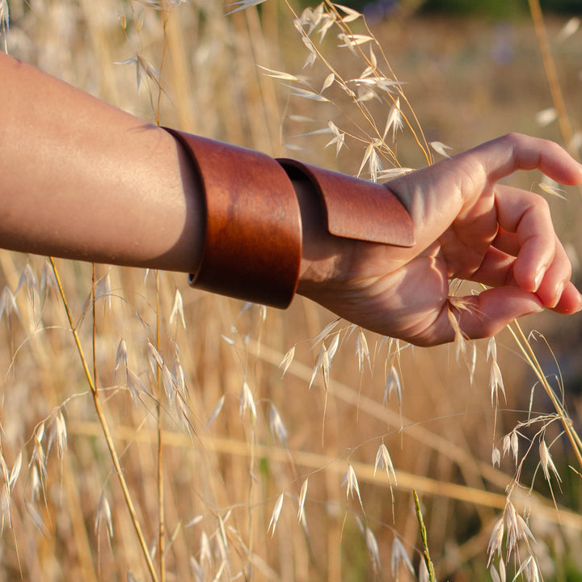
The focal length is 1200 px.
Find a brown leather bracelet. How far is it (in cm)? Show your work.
Position in the image: (274, 217)
Edge pixels: (204, 219), (411, 219)
Apparent size = 411 - 204 = 207 px
Real size ~ 9.5 cm
Depth = focal length * real size / apparent size = 1200 * 9.5 / 207 = 55.1 cm
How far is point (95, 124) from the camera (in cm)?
53.7
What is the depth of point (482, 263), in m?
0.645
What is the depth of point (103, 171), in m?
0.532
